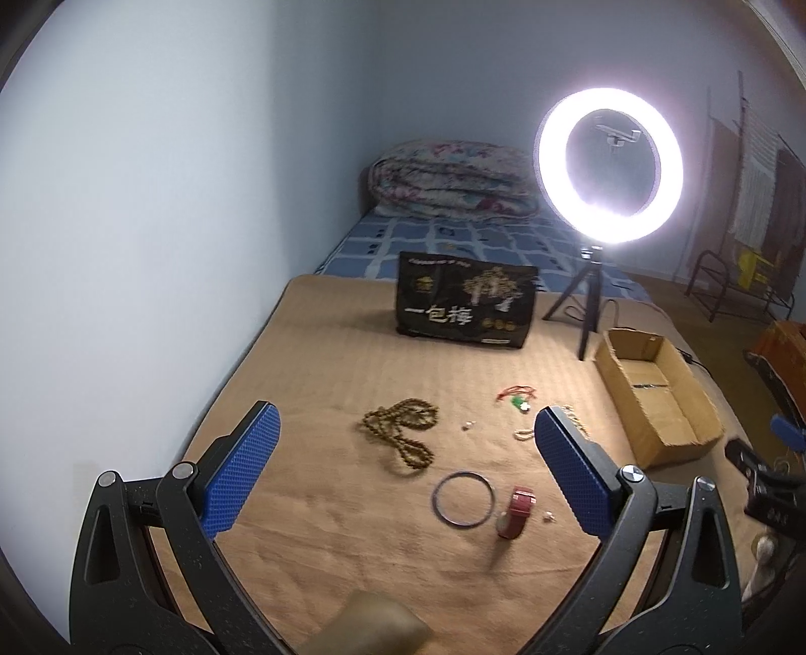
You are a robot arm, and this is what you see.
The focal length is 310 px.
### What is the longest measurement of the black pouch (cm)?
23.0

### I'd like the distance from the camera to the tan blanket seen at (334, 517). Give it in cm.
27.4

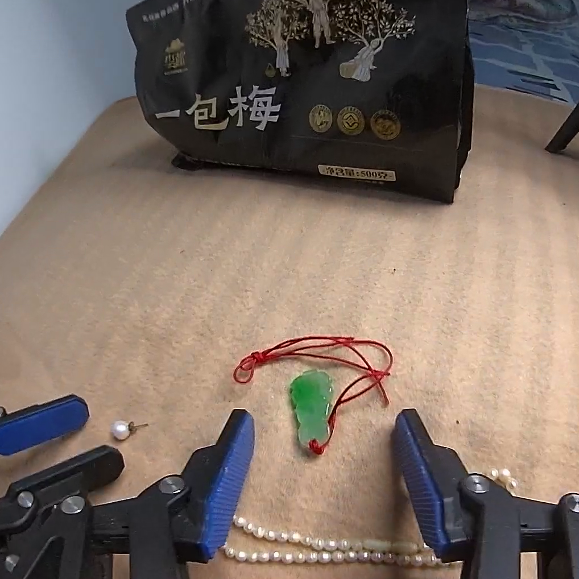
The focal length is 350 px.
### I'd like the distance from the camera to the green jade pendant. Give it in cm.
13.6

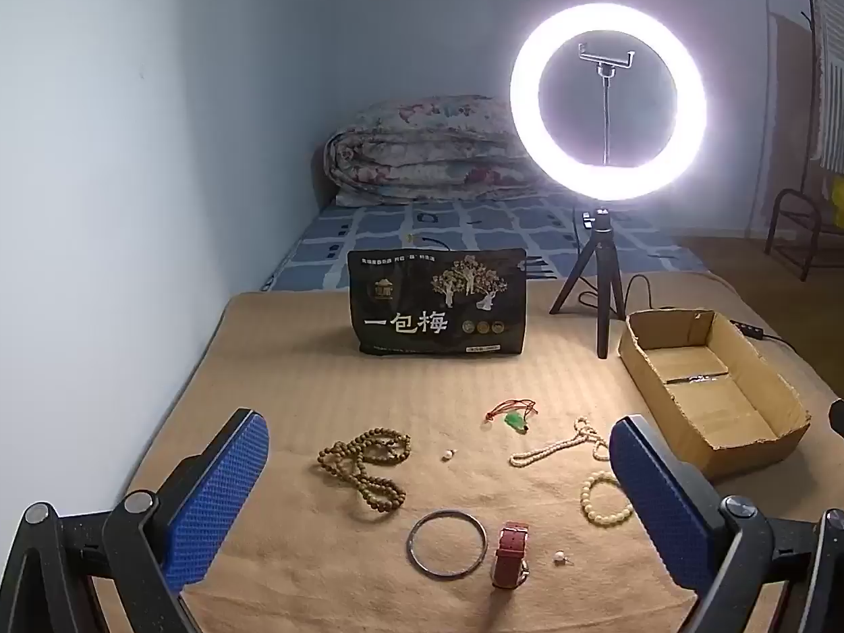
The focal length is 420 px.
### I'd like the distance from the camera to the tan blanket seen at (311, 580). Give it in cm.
28.4

